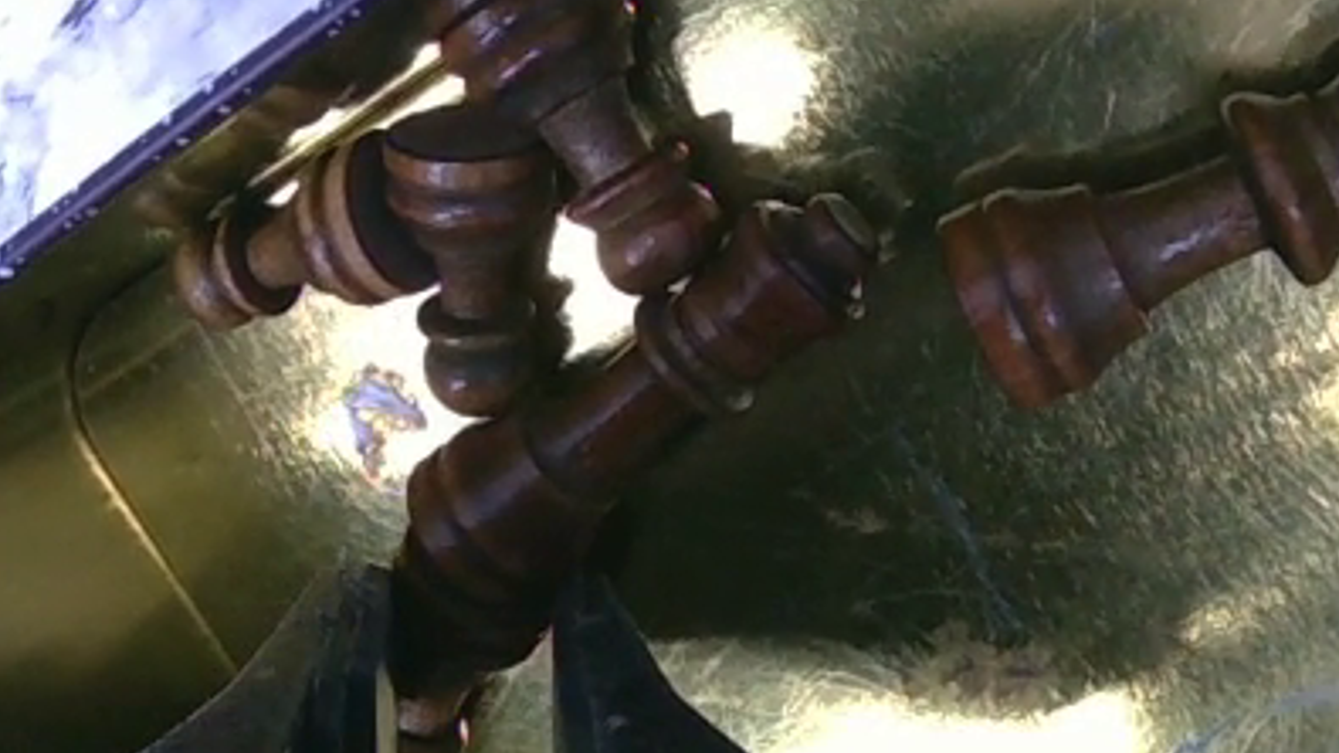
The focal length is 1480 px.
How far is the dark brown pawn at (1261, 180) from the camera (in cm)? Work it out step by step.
Physical size: about 1.5 cm
Edge pixels: (1227, 99), (1305, 283)
Size in pixels = sqrt((1305 - 1227)^2 + (283 - 99)^2) = 200 px
Distance from the camera = focal length * physical size / size in pixels = 1480 * 1.5 / 200 = 11.1 cm
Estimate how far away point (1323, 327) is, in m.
0.119
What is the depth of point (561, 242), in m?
0.136
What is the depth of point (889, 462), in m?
0.136
